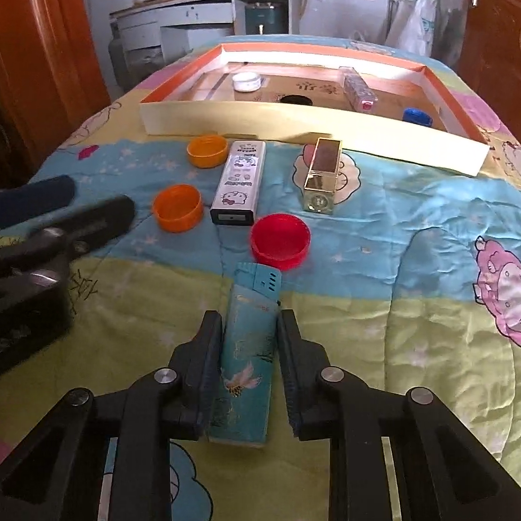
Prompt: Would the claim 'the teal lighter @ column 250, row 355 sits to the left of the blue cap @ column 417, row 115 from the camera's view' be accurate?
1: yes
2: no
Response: 1: yes

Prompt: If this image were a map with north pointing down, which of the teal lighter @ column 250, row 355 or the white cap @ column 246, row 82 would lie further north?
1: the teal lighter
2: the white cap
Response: 1: the teal lighter

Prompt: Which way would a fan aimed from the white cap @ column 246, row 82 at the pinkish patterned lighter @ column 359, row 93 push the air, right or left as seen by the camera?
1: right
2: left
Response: 1: right

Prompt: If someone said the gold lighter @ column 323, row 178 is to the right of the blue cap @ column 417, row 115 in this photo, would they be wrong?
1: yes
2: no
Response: 1: yes

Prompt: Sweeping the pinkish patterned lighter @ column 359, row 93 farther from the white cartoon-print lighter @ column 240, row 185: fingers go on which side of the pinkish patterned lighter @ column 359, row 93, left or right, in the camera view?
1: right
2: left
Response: 2: left

